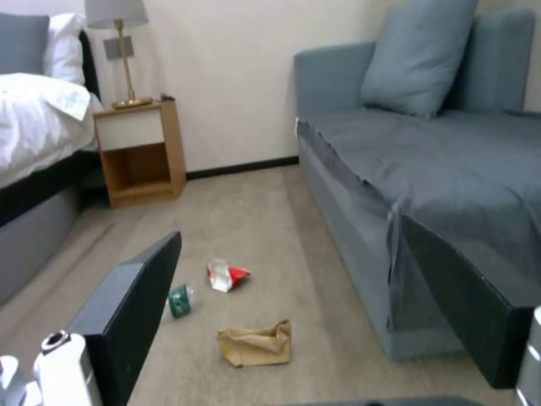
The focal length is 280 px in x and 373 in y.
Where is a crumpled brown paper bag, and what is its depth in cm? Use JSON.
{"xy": [256, 343], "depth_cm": 66.1}
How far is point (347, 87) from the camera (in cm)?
174.7
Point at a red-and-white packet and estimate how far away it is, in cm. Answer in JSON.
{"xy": [226, 274], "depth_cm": 91.6}
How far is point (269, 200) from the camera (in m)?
1.538
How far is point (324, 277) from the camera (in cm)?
91.6
